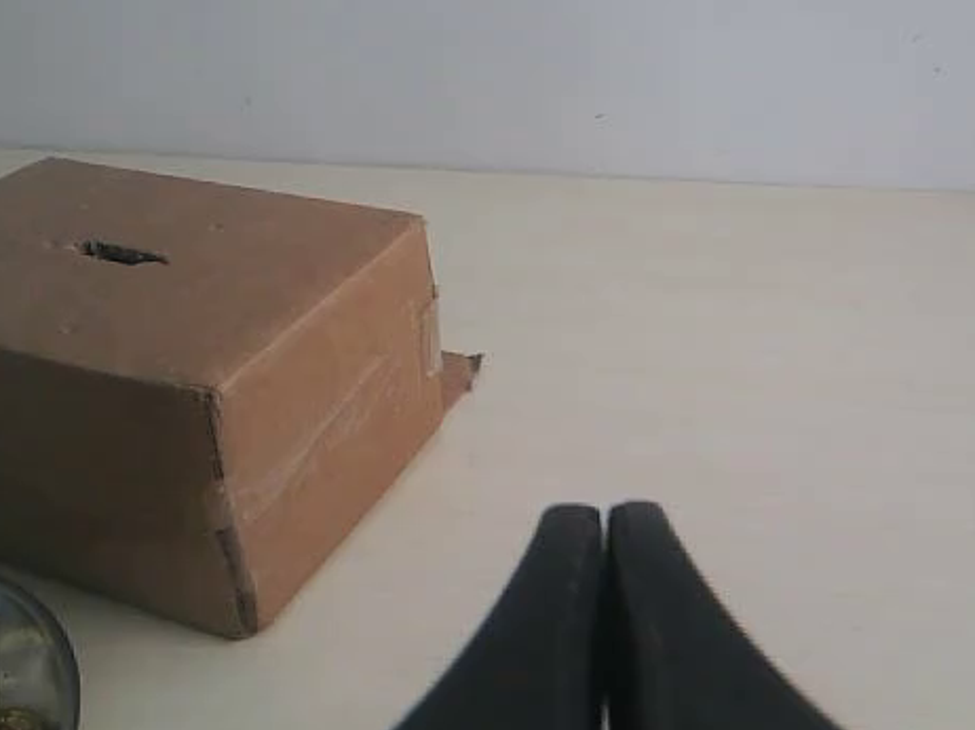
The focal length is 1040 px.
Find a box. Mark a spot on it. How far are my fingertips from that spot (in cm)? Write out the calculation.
Where the fingertips would meet: at (604, 584), depth ≈ 12.0 cm
Box: at (180, 374), depth ≈ 32.7 cm
Forward = object depth - fingertip depth = 32.7 - 12.0 = 20.7 cm
Right of the fingertips ≈ -13.0 cm
Down from the fingertips ≈ -0.8 cm
Total distance = √(forward² + right² + down²) = √(20.7² + (-13.0)² + (-0.8)²) = 24.5 cm
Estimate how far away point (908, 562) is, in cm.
40.5
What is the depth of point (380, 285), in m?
0.403
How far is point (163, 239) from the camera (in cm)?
41.2
